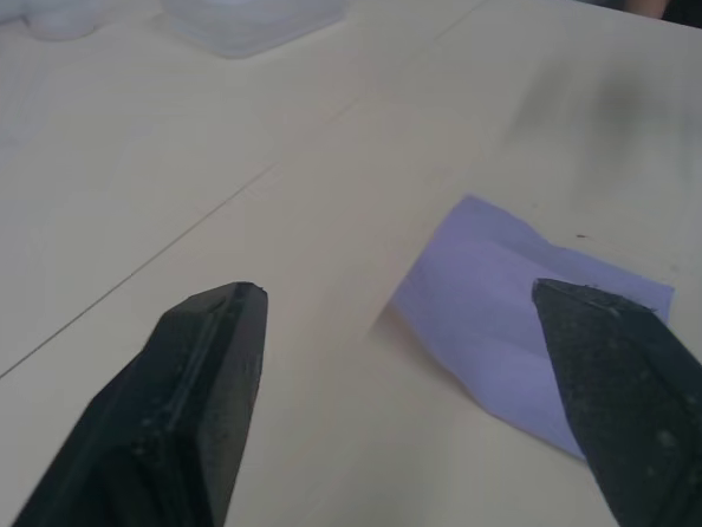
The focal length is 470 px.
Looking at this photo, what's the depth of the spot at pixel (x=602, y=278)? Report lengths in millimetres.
Around 282 millimetres.

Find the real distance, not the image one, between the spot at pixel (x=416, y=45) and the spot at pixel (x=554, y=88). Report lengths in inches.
Around 6 inches.

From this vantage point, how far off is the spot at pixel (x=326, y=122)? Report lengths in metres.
Around 0.40 metres.

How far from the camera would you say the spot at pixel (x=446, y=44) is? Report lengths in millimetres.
Around 525 millimetres.

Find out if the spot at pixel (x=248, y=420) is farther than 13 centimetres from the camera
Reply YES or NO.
NO.

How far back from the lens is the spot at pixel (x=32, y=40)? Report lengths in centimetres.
Around 48 centimetres.

